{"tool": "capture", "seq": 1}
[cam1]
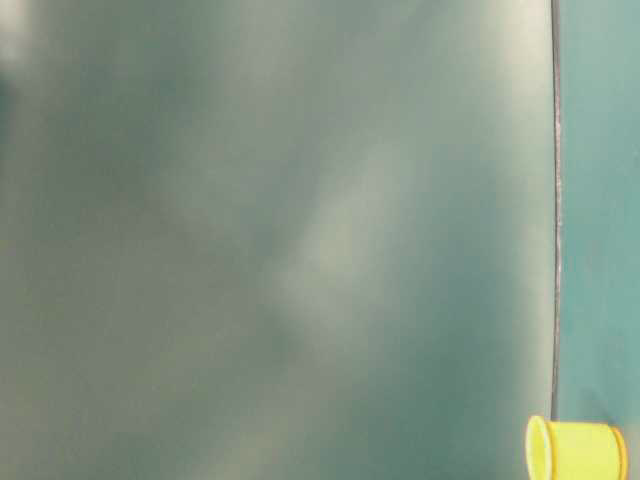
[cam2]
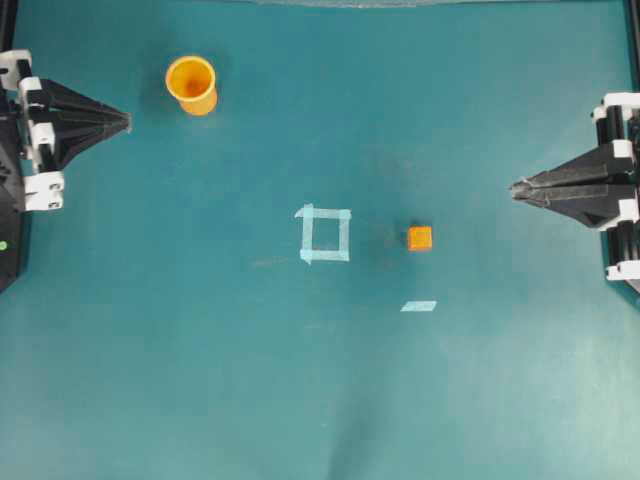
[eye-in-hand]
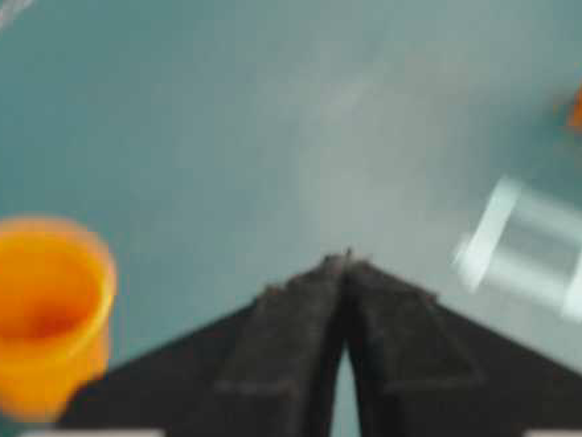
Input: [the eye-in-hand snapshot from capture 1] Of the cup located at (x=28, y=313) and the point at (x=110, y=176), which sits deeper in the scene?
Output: The point at (x=110, y=176)
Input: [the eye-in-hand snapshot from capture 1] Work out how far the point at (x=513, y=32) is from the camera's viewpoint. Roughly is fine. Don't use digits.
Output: Five hundred thirty-one millimetres
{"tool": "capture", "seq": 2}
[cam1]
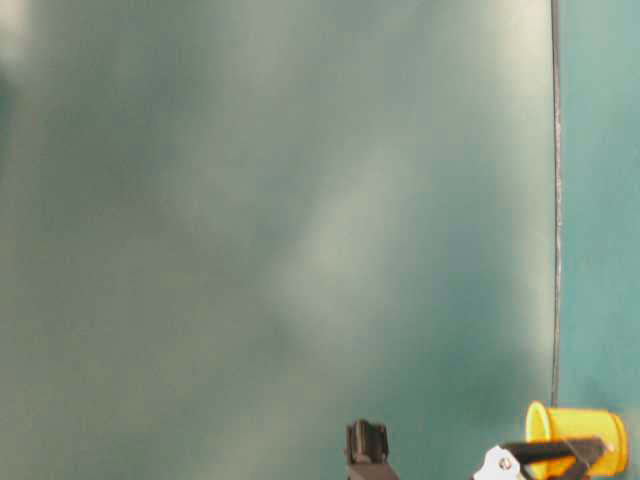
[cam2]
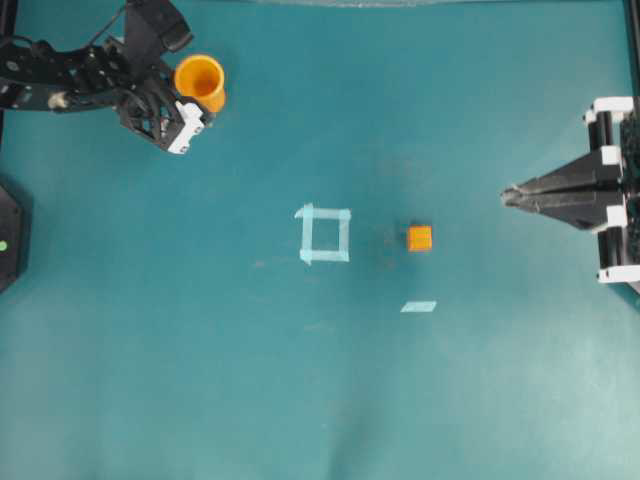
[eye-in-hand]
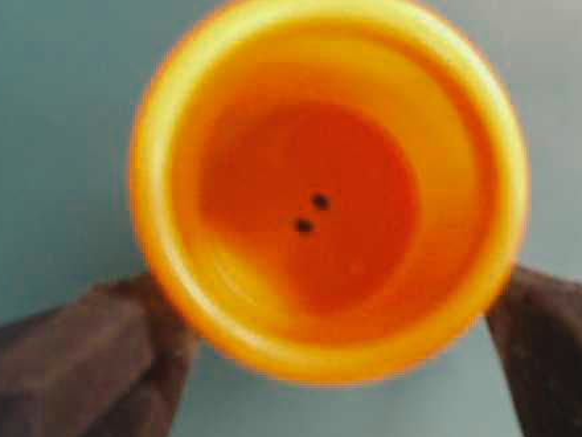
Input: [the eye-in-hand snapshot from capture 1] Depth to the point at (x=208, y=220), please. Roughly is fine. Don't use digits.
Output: Four hundred eighteen millimetres
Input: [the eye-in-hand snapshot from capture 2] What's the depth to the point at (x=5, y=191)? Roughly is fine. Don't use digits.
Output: One hundred ninety-four millimetres
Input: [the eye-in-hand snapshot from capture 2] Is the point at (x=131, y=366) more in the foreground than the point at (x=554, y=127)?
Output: Yes
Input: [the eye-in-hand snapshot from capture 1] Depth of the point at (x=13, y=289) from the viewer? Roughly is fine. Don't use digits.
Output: Three hundred fifty-five millimetres
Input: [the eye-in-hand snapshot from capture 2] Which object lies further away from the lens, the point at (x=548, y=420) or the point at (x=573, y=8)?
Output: The point at (x=573, y=8)
